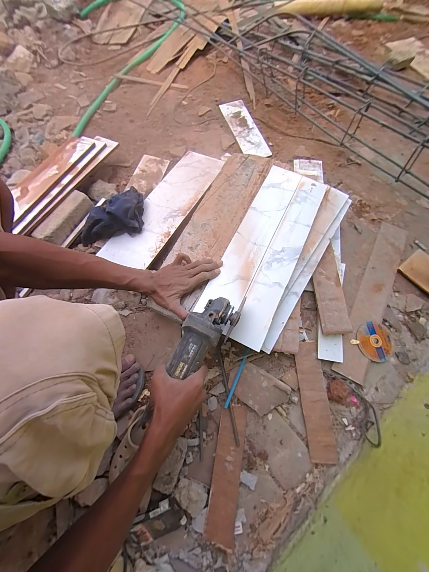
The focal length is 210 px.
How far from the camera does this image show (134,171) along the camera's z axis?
2.378 ft

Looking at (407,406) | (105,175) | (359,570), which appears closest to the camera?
(359,570)

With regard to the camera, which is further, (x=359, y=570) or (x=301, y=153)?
(x=301, y=153)

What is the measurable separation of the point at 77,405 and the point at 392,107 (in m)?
1.312

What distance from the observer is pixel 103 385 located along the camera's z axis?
19.3cm

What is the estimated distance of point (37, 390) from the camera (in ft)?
0.464

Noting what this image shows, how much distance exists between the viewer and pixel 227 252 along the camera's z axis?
20.17 inches

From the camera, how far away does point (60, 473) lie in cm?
16.8

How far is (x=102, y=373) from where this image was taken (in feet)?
0.623

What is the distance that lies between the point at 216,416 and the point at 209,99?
1093 millimetres

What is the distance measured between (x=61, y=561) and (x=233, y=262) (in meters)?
0.500

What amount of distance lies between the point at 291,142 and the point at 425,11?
1.203 metres

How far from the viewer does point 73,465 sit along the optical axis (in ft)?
0.581

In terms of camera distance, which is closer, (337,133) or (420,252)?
(420,252)

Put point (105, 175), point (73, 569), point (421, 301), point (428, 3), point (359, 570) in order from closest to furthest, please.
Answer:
point (73, 569), point (359, 570), point (421, 301), point (105, 175), point (428, 3)

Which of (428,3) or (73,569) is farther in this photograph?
(428,3)

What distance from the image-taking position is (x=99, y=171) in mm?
724

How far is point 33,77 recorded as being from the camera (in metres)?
0.898

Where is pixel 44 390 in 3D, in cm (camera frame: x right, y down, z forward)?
(-11.8, 7.3, 14.4)

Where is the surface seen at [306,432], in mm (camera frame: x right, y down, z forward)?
(216, 344, 487)

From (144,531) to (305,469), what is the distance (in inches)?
13.77

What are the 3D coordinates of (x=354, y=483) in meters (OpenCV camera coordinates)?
(0.272, 0.384, 0.404)

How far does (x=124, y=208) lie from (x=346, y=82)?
1081mm
